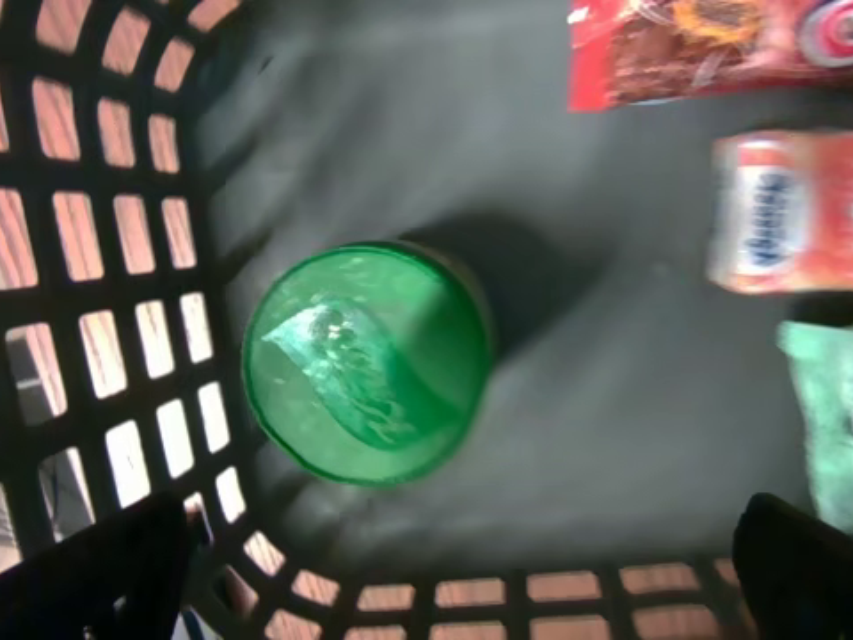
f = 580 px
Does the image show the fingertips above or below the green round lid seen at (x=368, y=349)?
below
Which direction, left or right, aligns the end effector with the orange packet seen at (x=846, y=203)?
right
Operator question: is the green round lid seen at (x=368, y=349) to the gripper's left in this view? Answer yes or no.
yes
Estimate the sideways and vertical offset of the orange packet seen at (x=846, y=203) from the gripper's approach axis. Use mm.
right 129 mm, up 24 mm
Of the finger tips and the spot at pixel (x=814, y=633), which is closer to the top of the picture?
the finger tips
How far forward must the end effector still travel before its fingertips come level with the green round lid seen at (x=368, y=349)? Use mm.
roughly 61 mm
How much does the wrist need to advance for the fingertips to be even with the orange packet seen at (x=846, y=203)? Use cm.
roughly 11.7 cm
